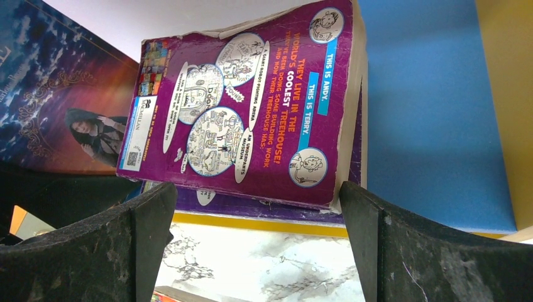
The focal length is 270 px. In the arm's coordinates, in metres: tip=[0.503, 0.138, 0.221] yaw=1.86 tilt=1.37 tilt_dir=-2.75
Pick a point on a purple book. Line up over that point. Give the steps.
Purple book: at (241, 127)
Spot straight below the gripper: (268, 194)
Error right in the image ≈ -0.016 m
Error up in the image ≈ 0.047 m
Image right, in the arm's axes = (cos(yaw), sin(yaw)) = (cos(1.86), sin(1.86)) = (-0.285, 0.958)
Image up, in the arm's axes = (-sin(yaw), cos(yaw)) = (-0.958, -0.285)
Move = error right × image right + error up × image up = -0.016 × (-0.285, 0.958) + 0.047 × (-0.958, -0.285) = (-0.040, -0.029) m
Goal = tip + move = (0.503, 0.138) + (-0.040, -0.029) = (0.463, 0.109) m
Length of the move = √((-0.040)² + (-0.029)²) = 0.049 m
Already lined up (within 0.02 m)? 0.049 ≥ 0.02, so no
